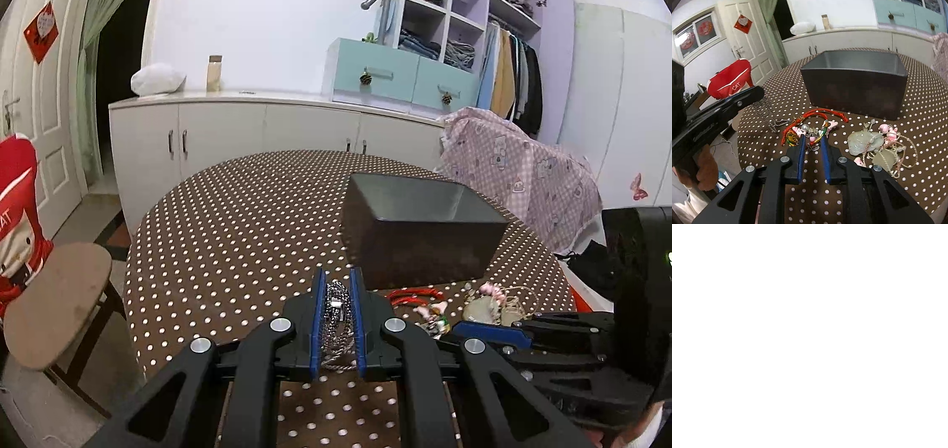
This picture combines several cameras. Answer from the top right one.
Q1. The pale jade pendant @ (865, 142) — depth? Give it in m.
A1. The camera is 0.111 metres from the pale jade pendant @ (865, 142).

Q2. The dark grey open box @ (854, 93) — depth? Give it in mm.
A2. It's 132 millimetres away.

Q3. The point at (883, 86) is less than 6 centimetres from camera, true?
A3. nope

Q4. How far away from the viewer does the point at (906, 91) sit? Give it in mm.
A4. It's about 154 millimetres away.

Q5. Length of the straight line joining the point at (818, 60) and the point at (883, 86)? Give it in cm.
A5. Somewhere around 12.3 centimetres.

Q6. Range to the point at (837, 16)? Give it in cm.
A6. That's 97.6 centimetres.

